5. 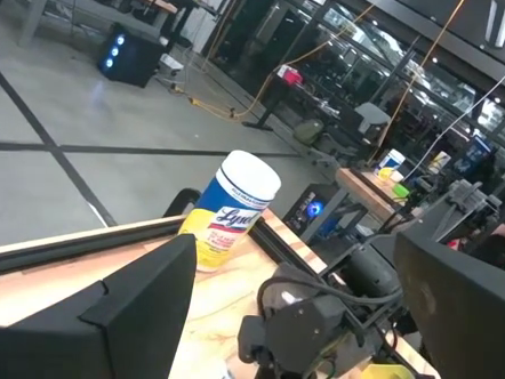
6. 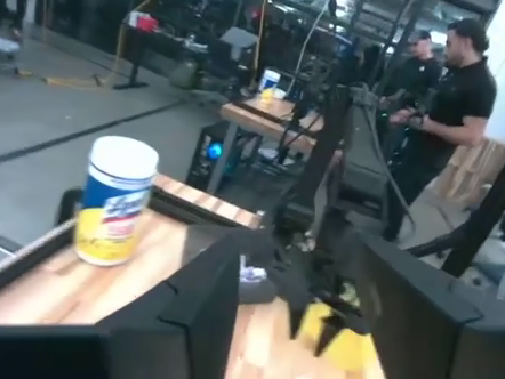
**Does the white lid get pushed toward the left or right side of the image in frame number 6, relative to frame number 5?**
left

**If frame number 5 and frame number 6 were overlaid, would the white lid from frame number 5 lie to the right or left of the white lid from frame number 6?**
right

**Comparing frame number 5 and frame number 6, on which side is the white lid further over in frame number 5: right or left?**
right

